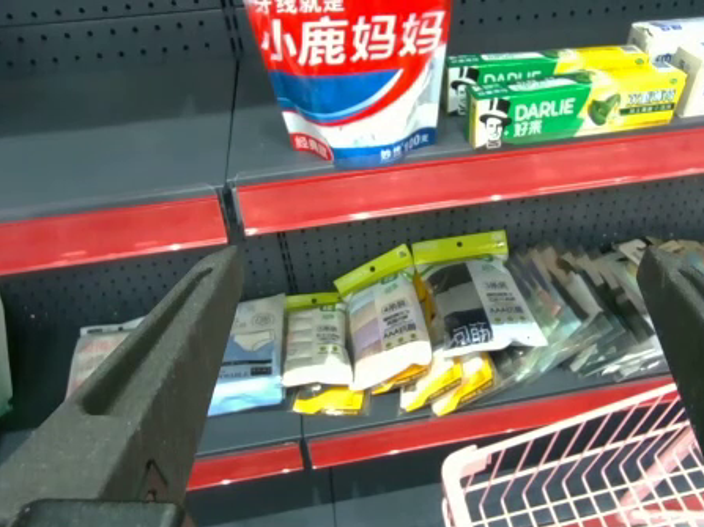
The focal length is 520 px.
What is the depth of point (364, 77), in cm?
38.4
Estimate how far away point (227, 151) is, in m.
0.463
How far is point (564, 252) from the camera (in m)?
0.946
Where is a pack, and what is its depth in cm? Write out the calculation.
Location: (353, 52)
Edge pixels: (271, 84), (441, 84)
Apparent size = 441 - 271 = 170 px
True size ≈ 13.1 cm
Depth = focal length · true size / apparent size = 520 · 13.1 / 170 = 40.1 cm
